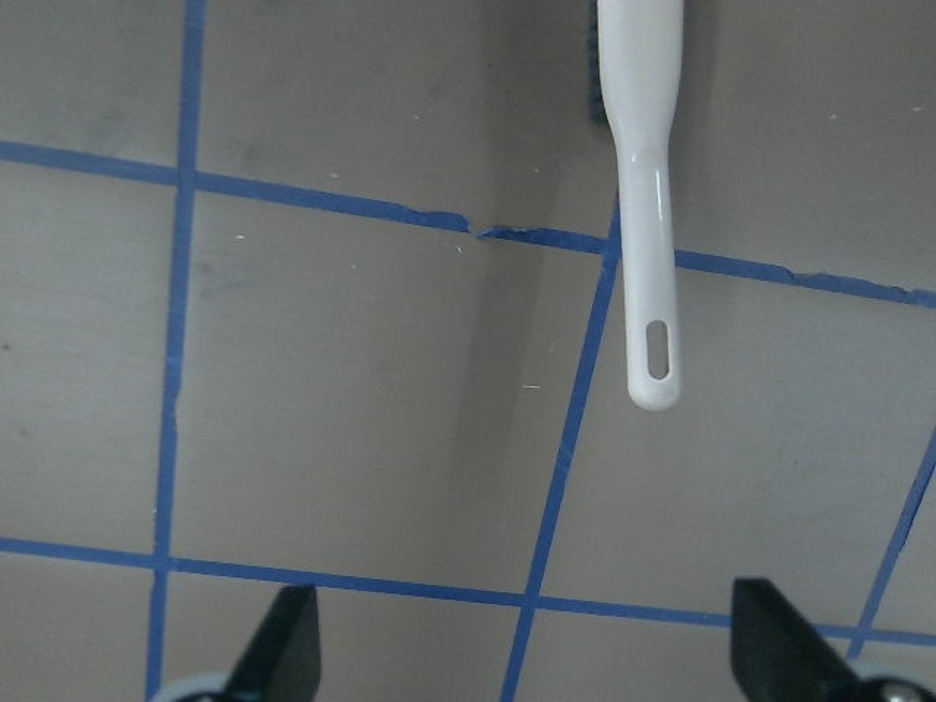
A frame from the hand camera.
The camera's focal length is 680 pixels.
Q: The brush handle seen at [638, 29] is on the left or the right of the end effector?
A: right
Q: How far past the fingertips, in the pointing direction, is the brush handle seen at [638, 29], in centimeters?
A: 16.9 centimeters
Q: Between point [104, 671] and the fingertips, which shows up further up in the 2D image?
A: the fingertips
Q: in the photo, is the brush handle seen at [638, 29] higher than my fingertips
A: yes
